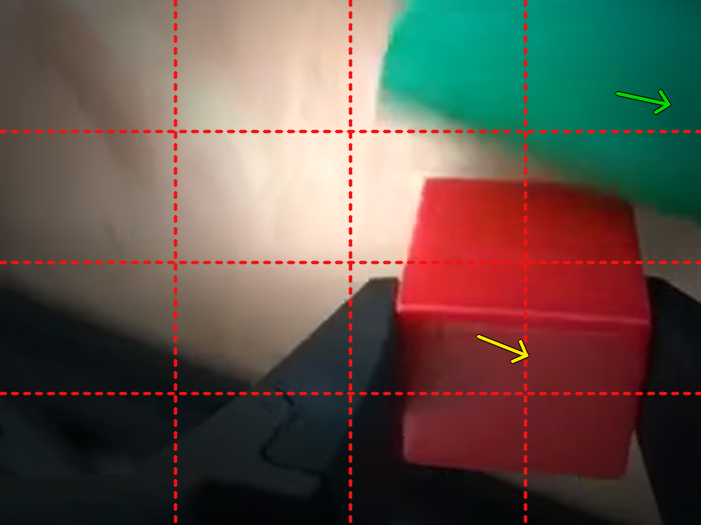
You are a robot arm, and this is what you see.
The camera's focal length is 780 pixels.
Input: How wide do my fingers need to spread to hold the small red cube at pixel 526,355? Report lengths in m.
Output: 0.028 meters
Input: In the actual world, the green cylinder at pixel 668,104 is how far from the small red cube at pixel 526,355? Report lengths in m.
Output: 0.033 meters
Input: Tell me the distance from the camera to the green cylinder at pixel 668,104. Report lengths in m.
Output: 0.083 meters
